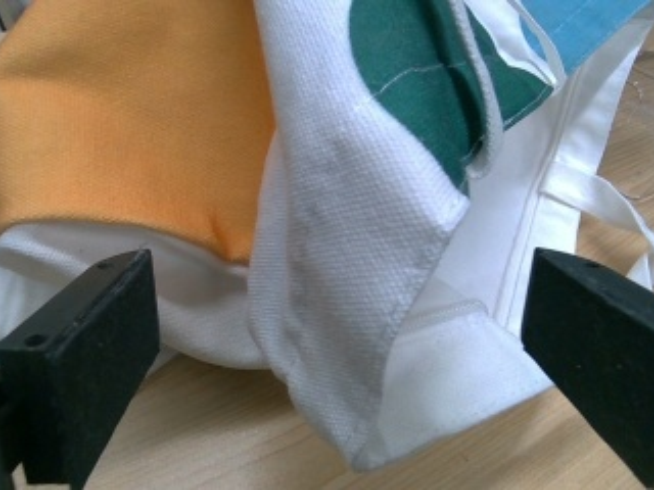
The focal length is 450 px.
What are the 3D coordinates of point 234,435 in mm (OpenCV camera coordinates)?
(-39, 79, 181)

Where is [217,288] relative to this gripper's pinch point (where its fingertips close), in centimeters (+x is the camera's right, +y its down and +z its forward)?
(-4.0, 0.8, 4.2)

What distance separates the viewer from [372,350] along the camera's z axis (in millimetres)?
80

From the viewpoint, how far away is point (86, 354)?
67 millimetres

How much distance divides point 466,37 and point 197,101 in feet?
0.282

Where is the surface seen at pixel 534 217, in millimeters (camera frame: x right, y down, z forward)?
(127, -17, 281)

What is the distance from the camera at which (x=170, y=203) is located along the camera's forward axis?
13.7cm

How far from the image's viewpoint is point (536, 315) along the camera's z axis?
9.6 centimetres

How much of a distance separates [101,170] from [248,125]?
5.1cm

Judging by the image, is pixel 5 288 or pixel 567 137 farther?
pixel 567 137

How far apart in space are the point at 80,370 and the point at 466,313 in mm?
118

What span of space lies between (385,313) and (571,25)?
0.881 feet

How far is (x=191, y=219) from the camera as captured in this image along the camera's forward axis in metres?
0.141

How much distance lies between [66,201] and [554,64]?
248 mm

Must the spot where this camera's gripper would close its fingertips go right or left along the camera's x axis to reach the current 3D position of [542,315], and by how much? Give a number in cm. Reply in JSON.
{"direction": "right", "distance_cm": 4.3}

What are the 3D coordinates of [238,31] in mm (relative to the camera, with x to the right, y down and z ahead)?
(-30, -72, 148)

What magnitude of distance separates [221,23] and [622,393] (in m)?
0.147

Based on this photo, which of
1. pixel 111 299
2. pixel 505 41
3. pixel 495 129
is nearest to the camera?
pixel 111 299

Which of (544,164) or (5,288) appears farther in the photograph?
(544,164)

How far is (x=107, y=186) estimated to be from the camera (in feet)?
0.407

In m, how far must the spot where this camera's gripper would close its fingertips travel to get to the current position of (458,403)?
0.058

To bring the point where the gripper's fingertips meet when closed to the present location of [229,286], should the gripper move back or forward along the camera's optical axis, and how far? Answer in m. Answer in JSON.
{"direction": "forward", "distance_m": 0.042}

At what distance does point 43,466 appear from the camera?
63 mm

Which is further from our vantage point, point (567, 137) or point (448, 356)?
point (567, 137)

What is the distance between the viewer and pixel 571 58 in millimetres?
260

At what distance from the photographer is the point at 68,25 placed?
0.125 m

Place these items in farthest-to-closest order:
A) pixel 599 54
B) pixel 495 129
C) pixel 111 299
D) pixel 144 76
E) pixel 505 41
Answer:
pixel 599 54 → pixel 505 41 → pixel 144 76 → pixel 495 129 → pixel 111 299
